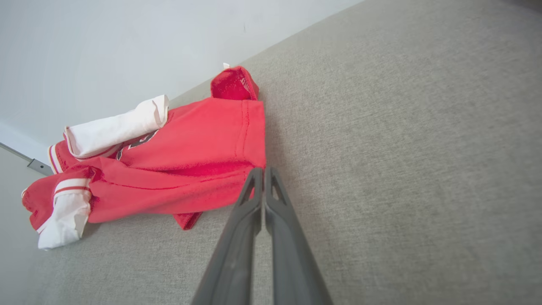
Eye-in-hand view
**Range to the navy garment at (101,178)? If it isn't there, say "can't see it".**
can't see it

